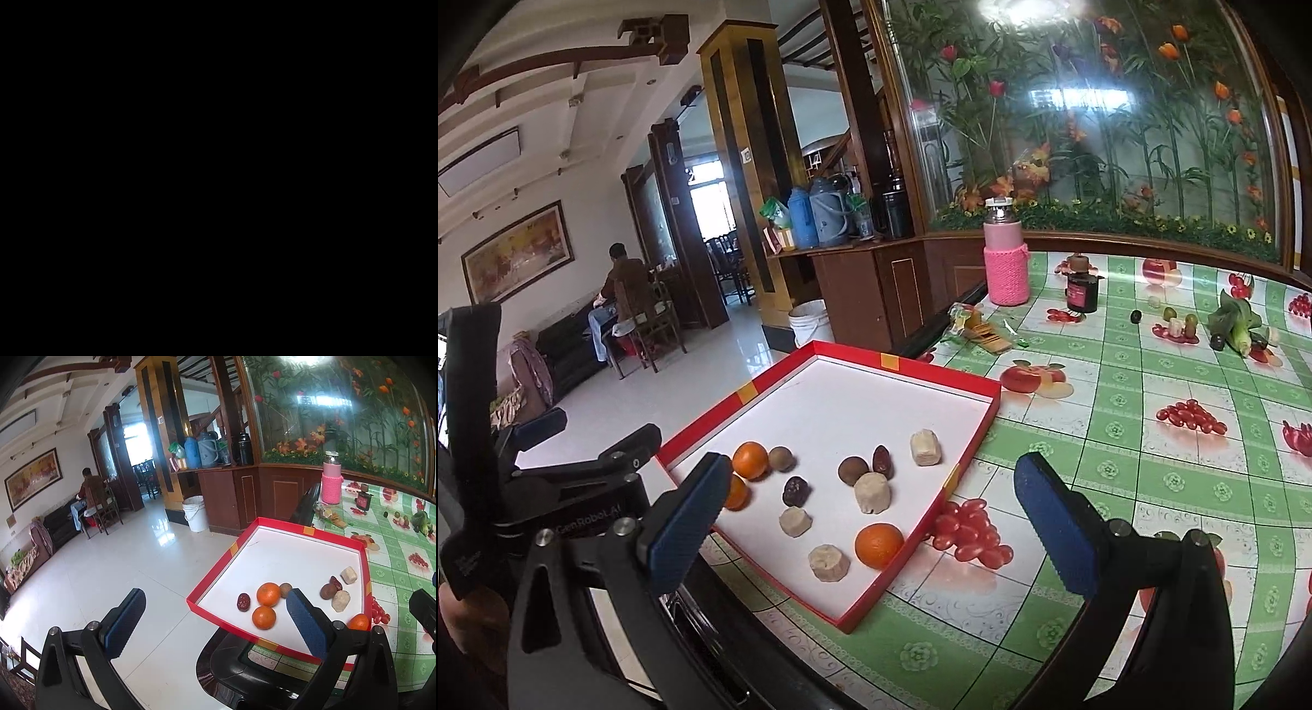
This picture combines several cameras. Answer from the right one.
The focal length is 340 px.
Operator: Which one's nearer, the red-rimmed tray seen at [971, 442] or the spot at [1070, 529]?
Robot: The spot at [1070, 529].
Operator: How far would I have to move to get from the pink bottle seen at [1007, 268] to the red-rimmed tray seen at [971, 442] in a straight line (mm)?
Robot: ~367 mm.
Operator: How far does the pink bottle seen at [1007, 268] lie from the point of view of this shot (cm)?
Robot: ~51.2 cm.
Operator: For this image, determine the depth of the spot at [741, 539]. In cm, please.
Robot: ~22.6 cm.
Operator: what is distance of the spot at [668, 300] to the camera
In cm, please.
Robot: ~296.1 cm.
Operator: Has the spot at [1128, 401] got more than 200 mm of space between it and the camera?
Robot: Yes.
